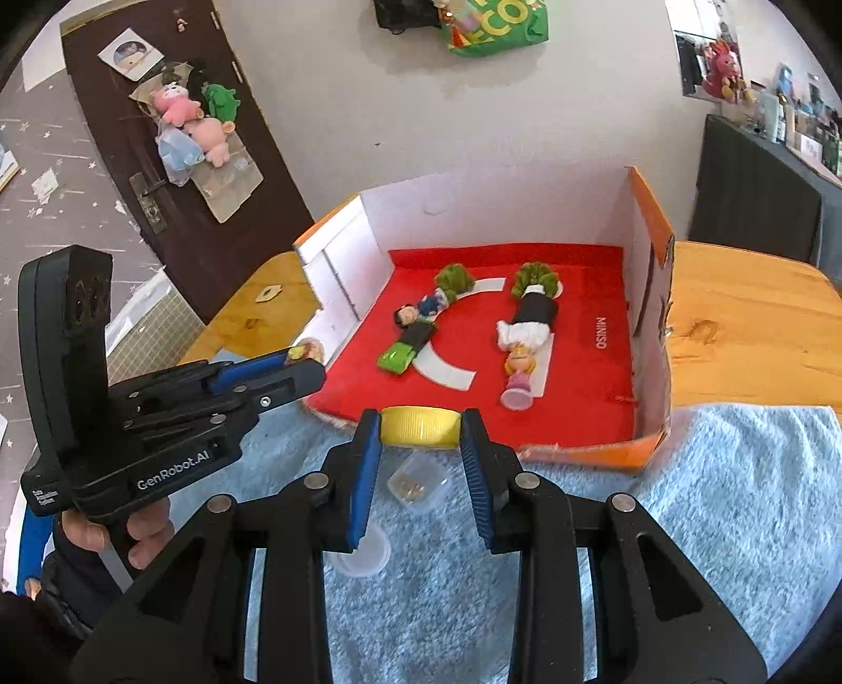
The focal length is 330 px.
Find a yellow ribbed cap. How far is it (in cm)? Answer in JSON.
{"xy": [420, 428], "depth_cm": 10.3}
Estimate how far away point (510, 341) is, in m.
0.234
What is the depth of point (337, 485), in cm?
7.7
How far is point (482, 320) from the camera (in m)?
0.282
